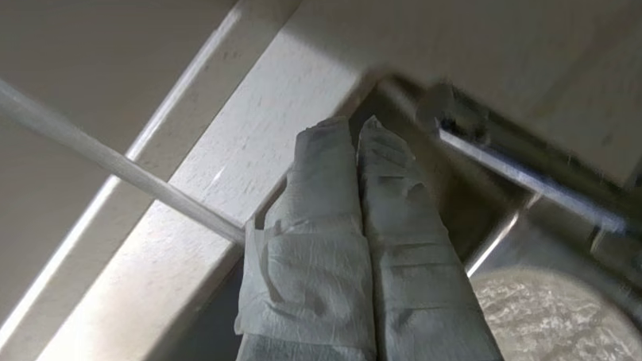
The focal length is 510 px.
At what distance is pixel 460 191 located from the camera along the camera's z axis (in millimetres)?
430

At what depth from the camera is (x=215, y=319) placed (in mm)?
383

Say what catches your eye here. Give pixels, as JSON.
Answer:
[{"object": "cream plate", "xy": [574, 359]}, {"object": "thin lever", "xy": [530, 172]}]

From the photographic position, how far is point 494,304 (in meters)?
0.401

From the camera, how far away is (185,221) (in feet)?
1.323
